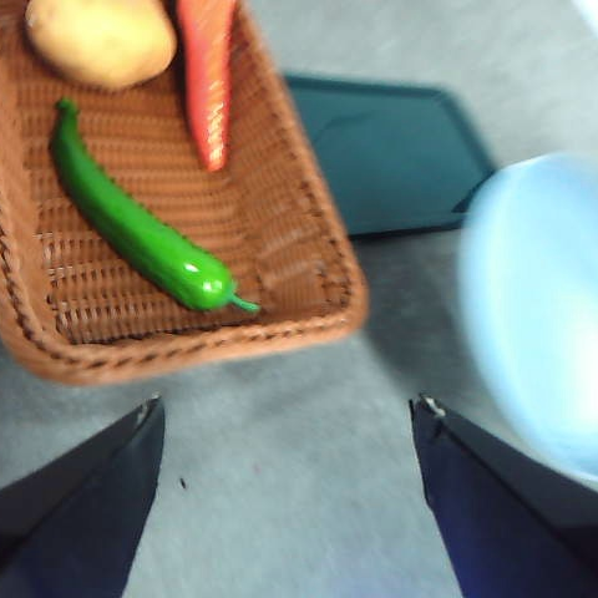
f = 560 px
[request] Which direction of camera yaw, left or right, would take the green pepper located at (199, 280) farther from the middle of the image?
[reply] right
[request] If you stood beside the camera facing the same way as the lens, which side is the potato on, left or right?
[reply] left
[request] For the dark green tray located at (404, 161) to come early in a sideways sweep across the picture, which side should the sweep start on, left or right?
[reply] right
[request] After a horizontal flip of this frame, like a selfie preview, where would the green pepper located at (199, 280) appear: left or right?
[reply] right
